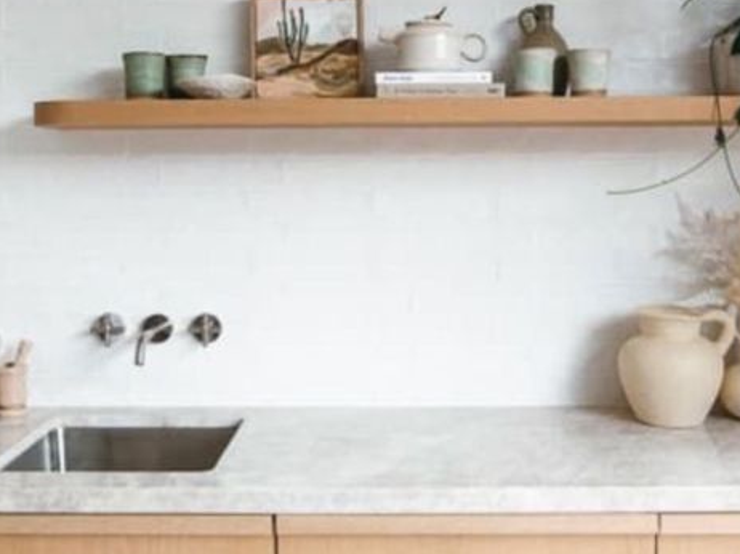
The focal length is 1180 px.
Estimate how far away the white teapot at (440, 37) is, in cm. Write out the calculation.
Opposite edges: (394, 54), (485, 39)
Real span ≈ 17.9 cm
Apparent span = √((485 − 394)² + (54 − 39)²) = 92 px
Depth = focal length × real span ÷ apparent span = 1180 × 17.9 ÷ 92 = 229.6 cm
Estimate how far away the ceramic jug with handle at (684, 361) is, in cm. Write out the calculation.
Opposite edges: (674, 307), (674, 431)
Real span ≈ 23.8 cm
Apparent span = 431 − 307 = 124 px
Depth = focal length × real span ÷ apparent span = 1180 × 23.8 ÷ 124 = 226.5 cm
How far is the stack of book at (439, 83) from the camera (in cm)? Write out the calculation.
Opposite edges: (373, 84), (502, 83)
Real span ≈ 24.6 cm
Apparent span = √((502 − 373)² + (84 − 83)²) = 129 px
Depth = focal length × real span ÷ apparent span = 1180 × 24.6 ÷ 129 = 225.0 cm
